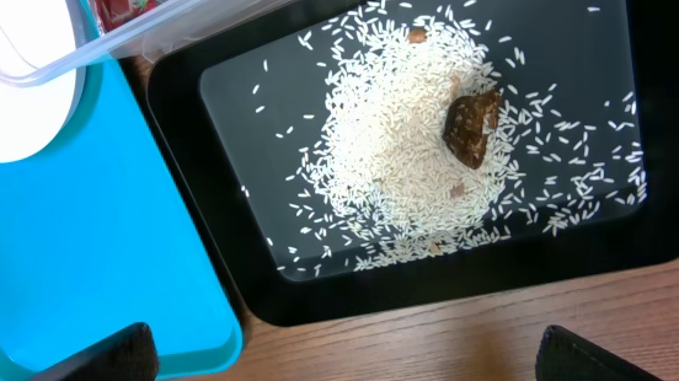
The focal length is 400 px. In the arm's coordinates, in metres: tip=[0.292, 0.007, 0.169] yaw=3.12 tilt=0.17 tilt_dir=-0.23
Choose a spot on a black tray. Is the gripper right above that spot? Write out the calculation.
Black tray: at (647, 237)
Spot straight below the gripper: (390, 151)
Error right in the image: about 0.154 m
Error up in the image: about -0.041 m
Image right, in the arm's axes = (cos(yaw), sin(yaw)) = (cos(3.12), sin(3.12)) = (-1.000, 0.022)
Image up, in the arm's axes = (-sin(yaw), cos(yaw)) = (-0.022, -1.000)
Move = error right * image right + error up * image up = 0.154 * (-1.000, 0.022) + (-0.041) * (-0.022, -1.000) = (-0.153, 0.044) m
Goal = tip + move = (0.292, 0.007) + (-0.153, 0.044) = (0.139, 0.051) m
Distance to move = sqrt((-0.153)^2 + 0.044^2) = 0.159 m
Lined up (within 0.02 m)? 0.159 >= 0.02, so no
